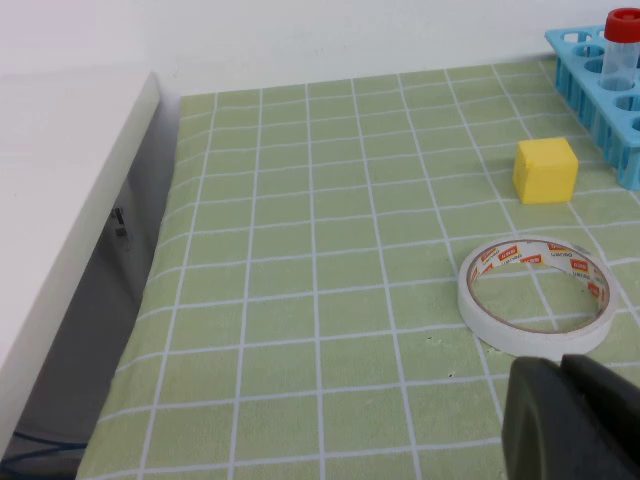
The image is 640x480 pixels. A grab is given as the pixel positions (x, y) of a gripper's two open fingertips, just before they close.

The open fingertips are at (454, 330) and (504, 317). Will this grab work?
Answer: Yes

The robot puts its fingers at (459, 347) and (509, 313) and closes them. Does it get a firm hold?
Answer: Yes

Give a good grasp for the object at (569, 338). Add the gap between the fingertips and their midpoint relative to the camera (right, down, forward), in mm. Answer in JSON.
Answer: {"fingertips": [[442, 283], [491, 291]], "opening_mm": 32, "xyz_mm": [96, 28, 406]}

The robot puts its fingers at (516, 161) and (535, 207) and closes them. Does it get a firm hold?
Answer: Yes

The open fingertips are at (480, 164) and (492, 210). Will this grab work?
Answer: No

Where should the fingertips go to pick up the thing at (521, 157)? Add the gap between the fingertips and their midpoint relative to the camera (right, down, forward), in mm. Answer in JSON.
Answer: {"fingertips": [[502, 184], [581, 178]], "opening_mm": 59, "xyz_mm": [173, -51, 481]}

